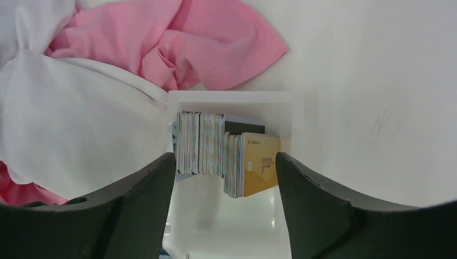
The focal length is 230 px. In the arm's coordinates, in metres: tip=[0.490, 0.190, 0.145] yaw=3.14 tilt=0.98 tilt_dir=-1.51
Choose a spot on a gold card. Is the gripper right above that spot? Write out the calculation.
Gold card: at (262, 145)
Where the gripper would land: (231, 154)
Error right in the picture: about 0.028 m
Error up in the picture: about 0.009 m
Picture right, in the arm's axes = (cos(yaw), sin(yaw)) = (cos(3.14), sin(3.14)) = (-1.000, 0.002)
Picture up, in the arm's axes = (-sin(yaw), cos(yaw)) = (-0.002, -1.000)
Move = error right * picture right + error up * picture up = 0.028 * (-1.000, 0.002) + 0.009 * (-0.002, -1.000) = (-0.028, -0.009) m
Goal = tip + move = (0.490, 0.190) + (-0.028, -0.009) = (0.462, 0.181) m
Length of the move = sqrt((-0.028)^2 + (-0.009)^2) = 0.029 m
Lined up (within 0.02 m)? 0.029 >= 0.02, so no
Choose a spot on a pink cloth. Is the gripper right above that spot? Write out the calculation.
Pink cloth: at (185, 42)
Where the gripper would land: (231, 154)
Error right in the picture: about -0.052 m
Error up in the picture: about 0.119 m
Picture right, in the arm's axes = (cos(yaw), sin(yaw)) = (cos(3.14), sin(3.14)) = (-1.000, 0.002)
Picture up, in the arm's axes = (-sin(yaw), cos(yaw)) = (-0.002, -1.000)
Move = error right * picture right + error up * picture up = -0.052 * (-1.000, 0.002) + 0.119 * (-0.002, -1.000) = (0.052, -0.119) m
Goal = tip + move = (0.490, 0.190) + (0.052, -0.119) = (0.542, 0.071) m
Length of the move = sqrt(0.052^2 + (-0.119)^2) = 0.130 m
Lined up (within 0.02 m)? 0.130 >= 0.02, so no
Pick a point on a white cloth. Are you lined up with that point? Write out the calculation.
White cloth: at (83, 120)
Where the gripper would land: (231, 154)
Error right in the picture: about -0.148 m
Error up in the picture: about 0.034 m
Picture right, in the arm's axes = (cos(yaw), sin(yaw)) = (cos(3.14), sin(3.14)) = (-1.000, 0.002)
Picture up, in the arm's axes = (-sin(yaw), cos(yaw)) = (-0.002, -1.000)
Move = error right * picture right + error up * picture up = -0.148 * (-1.000, 0.002) + 0.034 * (-0.002, -1.000) = (0.148, -0.034) m
Goal = tip + move = (0.490, 0.190) + (0.148, -0.034) = (0.638, 0.156) m
Length of the move = sqrt(0.148^2 + (-0.034)^2) = 0.152 m
Lined up (within 0.02 m)? 0.152 >= 0.02, so no
